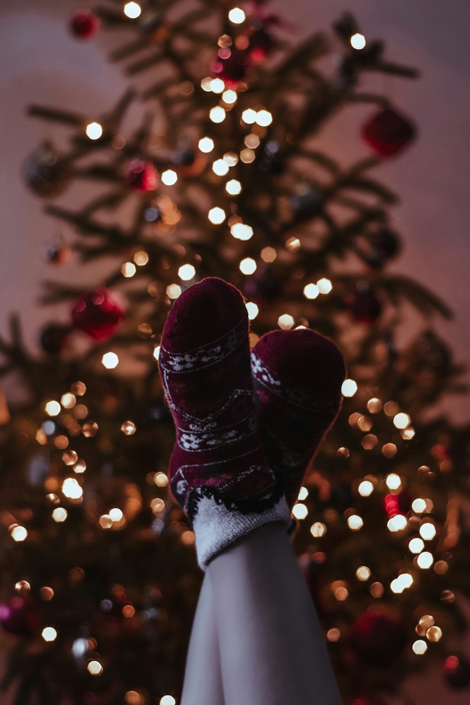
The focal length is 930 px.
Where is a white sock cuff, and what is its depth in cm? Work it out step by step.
Location: (229, 526)
Edges: (195, 536), (288, 507)
Apparent size = √((288 − 195)² + (536 − 507)²) = 97 px
Physical size ≈ 8.3 cm
Depth = focal length × physical size / apparent size = 930 × 8.3 / 97 = 79.6 cm
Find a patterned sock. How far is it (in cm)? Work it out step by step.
Location: (215, 419)
Edges: (201, 282), (231, 542)
Apparent size = √((231 − 201)² + (542 − 282)²) = 262 px
Physical size ≈ 23.7 cm
Depth = focal length × physical size / apparent size = 930 × 23.7 / 262 = 84.1 cm
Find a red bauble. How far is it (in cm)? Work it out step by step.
Location: (378, 638)
Edges: (351, 628), (403, 648)
Apparent size = √((403 − 351)² + (648 − 628)²) = 56 px
Physical size ≈ 6.7 cm
Depth = focal length × physical size / apparent size = 930 × 6.7 / 56 = 111.3 cm
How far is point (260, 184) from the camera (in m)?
1.224
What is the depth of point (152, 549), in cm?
125.3
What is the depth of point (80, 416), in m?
1.268
